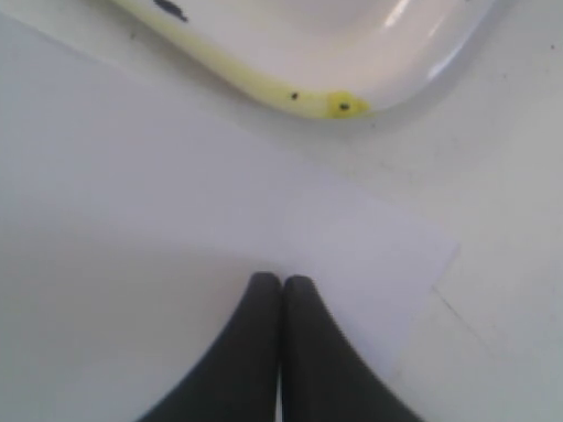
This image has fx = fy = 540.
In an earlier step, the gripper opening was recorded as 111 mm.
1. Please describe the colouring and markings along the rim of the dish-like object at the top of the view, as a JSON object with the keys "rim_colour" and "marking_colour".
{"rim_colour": "yellow", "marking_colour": "dark"}
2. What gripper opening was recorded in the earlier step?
The recorded gripper opening was 111 mm.
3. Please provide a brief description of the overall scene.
A sheet of paper rests on a pale surface, with part of a shallow dish-like object visible at the top of the view. The black fingers of a gripper extend into the view from the bottom edge. The image is somewhat blurred.
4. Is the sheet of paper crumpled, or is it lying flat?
Lying flat
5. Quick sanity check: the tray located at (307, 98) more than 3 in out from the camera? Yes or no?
Yes
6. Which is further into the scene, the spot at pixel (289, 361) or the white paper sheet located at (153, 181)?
white paper sheet located at (153, 181)
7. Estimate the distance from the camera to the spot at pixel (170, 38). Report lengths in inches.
5
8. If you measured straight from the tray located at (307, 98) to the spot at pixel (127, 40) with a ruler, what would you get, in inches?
2
